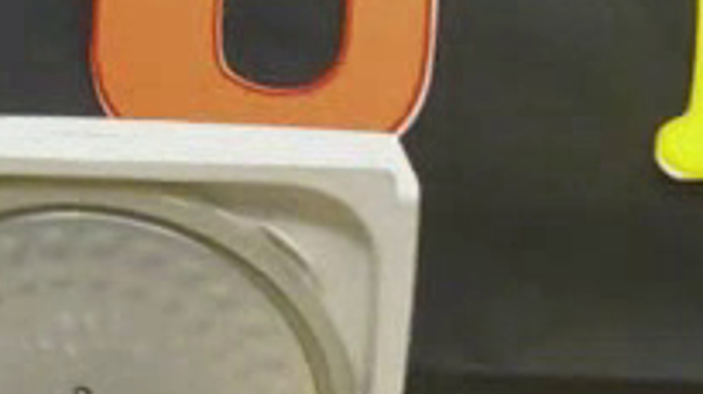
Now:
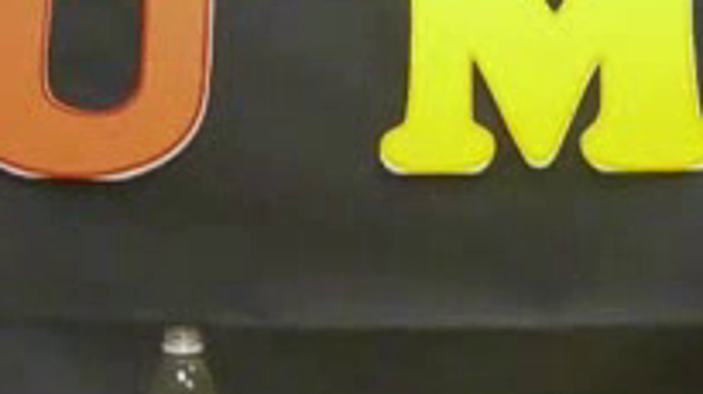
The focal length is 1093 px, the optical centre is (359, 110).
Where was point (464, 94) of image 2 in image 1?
out of view
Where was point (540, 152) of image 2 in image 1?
out of view
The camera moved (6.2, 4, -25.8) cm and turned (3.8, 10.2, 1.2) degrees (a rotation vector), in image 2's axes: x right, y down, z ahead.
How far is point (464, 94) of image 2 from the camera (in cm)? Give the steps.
Same point in image 1: out of view, so can't triangulate
Estimated depth ≈ 109.1 cm
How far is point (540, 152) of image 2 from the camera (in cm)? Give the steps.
Same point in image 1: out of view, so can't triangulate
Estimated depth ≈ 108.1 cm
